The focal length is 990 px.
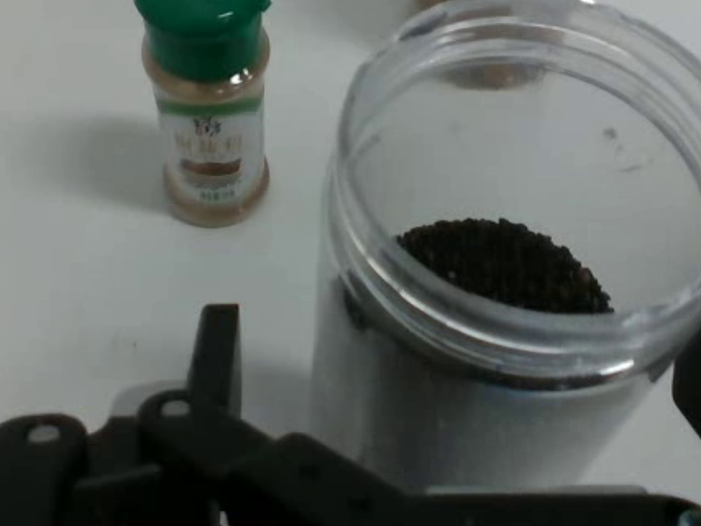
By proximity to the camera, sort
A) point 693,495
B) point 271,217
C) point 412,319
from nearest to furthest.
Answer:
1. point 412,319
2. point 693,495
3. point 271,217

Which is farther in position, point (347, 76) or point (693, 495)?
point (347, 76)

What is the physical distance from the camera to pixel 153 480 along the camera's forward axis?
132 mm

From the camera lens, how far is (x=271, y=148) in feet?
1.19

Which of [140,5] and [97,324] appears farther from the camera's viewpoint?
[97,324]

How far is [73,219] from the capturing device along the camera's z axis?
342mm

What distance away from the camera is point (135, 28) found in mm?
387

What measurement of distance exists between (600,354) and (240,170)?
194mm

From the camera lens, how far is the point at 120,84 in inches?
14.68

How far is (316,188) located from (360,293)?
0.678 ft

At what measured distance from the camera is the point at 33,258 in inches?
13.14

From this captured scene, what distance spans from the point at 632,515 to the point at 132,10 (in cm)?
32.8

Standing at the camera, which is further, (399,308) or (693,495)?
(693,495)

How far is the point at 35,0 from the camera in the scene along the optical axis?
39.1 cm

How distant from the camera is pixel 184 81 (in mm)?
279

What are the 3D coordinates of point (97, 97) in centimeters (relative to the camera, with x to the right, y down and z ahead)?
(-9.5, -6.2, 36.9)

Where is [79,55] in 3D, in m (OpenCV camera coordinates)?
(-0.105, -0.081, 0.379)

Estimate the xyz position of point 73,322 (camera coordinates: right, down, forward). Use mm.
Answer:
(-91, 20, 323)

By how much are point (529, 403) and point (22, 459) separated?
0.242ft

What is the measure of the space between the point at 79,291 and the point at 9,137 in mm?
72

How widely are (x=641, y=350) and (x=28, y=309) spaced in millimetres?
230

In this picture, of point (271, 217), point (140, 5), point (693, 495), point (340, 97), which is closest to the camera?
point (140, 5)

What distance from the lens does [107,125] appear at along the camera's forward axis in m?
0.36
